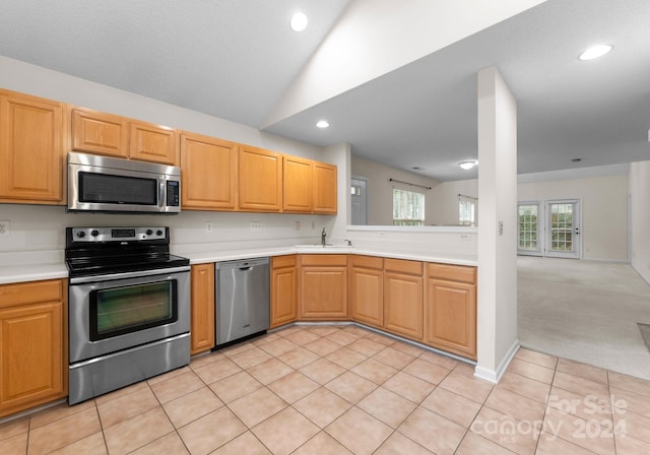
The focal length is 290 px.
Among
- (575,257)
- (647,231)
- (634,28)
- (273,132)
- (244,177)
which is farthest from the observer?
(575,257)

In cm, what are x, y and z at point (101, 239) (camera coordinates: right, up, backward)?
(-188, -10, -242)

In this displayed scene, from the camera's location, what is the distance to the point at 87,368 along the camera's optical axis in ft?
6.58

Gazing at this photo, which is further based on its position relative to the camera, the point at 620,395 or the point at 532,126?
the point at 532,126

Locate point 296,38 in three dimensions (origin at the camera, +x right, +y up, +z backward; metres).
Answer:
(-0.27, 1.78, -2.71)

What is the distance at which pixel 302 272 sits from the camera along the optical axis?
11.3 ft

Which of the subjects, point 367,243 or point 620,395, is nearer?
point 620,395

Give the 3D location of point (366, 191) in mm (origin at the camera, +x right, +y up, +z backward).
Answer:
(769, 674, -5414)

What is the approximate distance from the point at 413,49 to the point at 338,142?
7.15ft

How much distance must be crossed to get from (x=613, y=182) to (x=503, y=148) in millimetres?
9202

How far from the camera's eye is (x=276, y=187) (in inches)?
138

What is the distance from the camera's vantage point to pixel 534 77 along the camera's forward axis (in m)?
2.42

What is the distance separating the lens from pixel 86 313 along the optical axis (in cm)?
200

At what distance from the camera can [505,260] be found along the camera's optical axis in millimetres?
2516

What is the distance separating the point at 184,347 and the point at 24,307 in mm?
1086

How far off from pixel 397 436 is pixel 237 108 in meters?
3.32

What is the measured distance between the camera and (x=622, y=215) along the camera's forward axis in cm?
830

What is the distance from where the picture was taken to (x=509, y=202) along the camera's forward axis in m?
2.62

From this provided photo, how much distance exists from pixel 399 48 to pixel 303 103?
3.84 ft

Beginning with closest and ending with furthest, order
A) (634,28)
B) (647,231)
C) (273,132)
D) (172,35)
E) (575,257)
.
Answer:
(634,28), (172,35), (273,132), (647,231), (575,257)

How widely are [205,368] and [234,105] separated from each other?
2.66 m

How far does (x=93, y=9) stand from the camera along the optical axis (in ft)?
6.89

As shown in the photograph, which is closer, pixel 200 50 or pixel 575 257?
pixel 200 50
